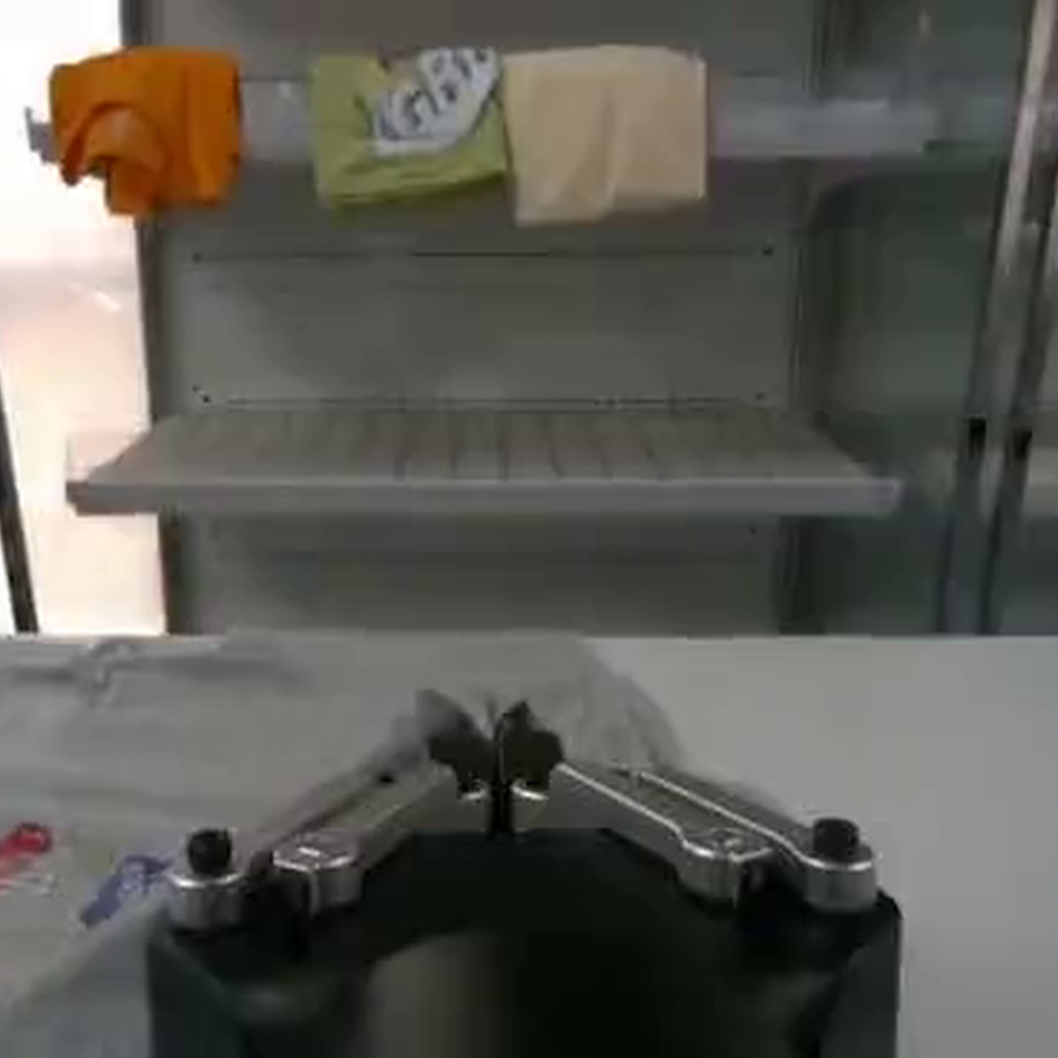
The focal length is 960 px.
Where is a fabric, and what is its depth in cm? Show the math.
Position in the image: (409, 142)
Edges: (311, 134), (500, 117)
Size in pixels = sqrt((500 - 311)^2 + (134 - 117)^2) = 190 px
Actual size ≈ 18.3 cm
Depth = focal length * actual size / size in pixels = 960 * 18.3 / 190 = 92.5 cm
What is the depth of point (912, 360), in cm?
120.9
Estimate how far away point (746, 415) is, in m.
1.29
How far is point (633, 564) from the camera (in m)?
1.39
